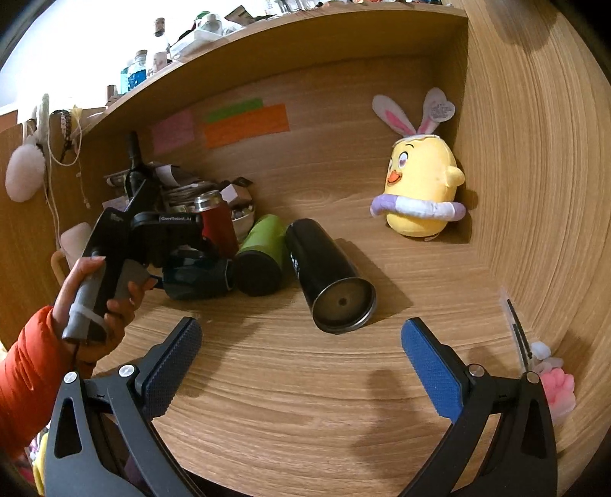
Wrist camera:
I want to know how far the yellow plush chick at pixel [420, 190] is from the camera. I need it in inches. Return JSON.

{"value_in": 12.1}

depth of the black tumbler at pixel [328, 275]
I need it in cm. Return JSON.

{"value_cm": 21.1}

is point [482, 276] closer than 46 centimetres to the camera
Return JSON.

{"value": true}

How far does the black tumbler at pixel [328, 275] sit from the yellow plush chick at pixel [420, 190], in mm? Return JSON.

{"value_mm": 213}

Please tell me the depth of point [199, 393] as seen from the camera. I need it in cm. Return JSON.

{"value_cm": 17.1}

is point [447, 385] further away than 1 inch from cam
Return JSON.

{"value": true}

